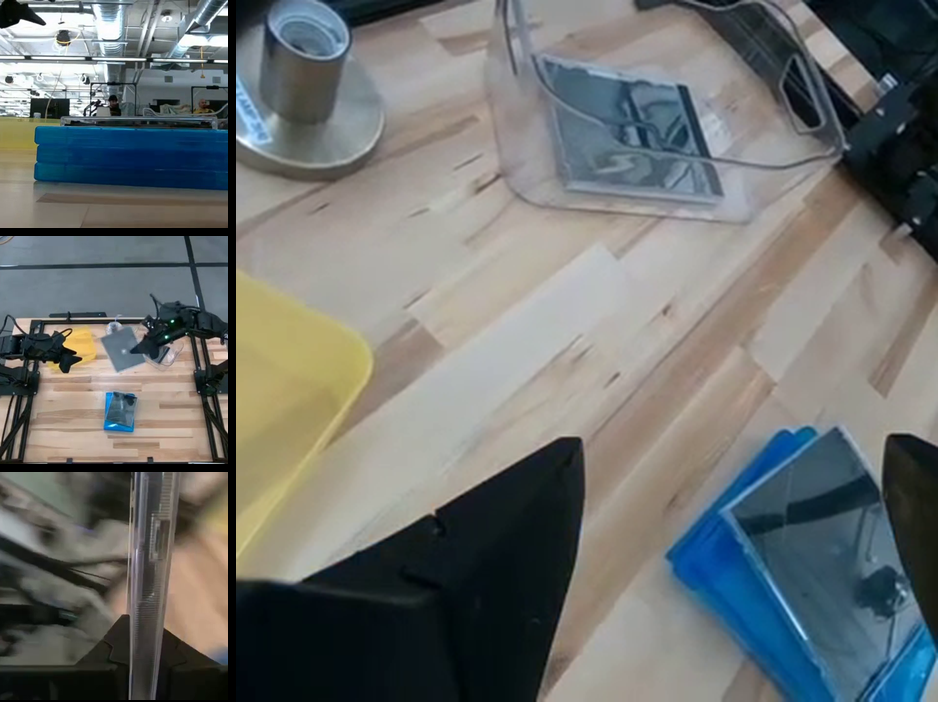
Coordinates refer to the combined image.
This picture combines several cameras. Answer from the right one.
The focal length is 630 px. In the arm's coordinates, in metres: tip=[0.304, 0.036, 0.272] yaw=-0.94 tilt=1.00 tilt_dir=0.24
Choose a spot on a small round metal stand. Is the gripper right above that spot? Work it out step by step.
Small round metal stand: at (297, 89)
Spot straight below the gripper: (419, 641)
Offset right in the image ≈ -0.133 m
Offset up in the image ≈ 0.266 m
Image right, in the arm's axes = (cos(yaw), sin(yaw)) = (cos(-0.94), sin(-0.94)) = (0.590, -0.808)
Image up, in the arm's axes = (-sin(yaw), cos(yaw)) = (0.808, 0.590)
Move = offset right · image right + offset up · image up = -0.133 · (0.590, -0.808) + 0.266 · (0.808, 0.590) = (0.136, 0.264) m
New position = tip + move = (0.304, 0.036) + (0.136, 0.264) = (0.440, 0.300) m
Distance to move = √(0.136² + 0.264²) = 0.297 m
Lined up (within 0.02 m)? 0.297 ≥ 0.02, so no
